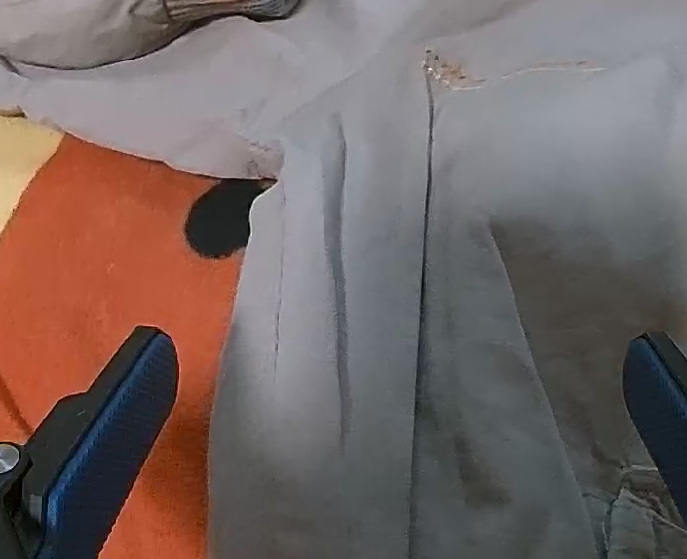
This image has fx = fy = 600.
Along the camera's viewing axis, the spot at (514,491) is 12.2cm out.
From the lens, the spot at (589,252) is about 13.8cm away.
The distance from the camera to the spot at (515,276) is 14.5cm.
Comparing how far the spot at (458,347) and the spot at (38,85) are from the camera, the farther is the spot at (38,85).
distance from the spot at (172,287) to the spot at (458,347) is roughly 9.0cm
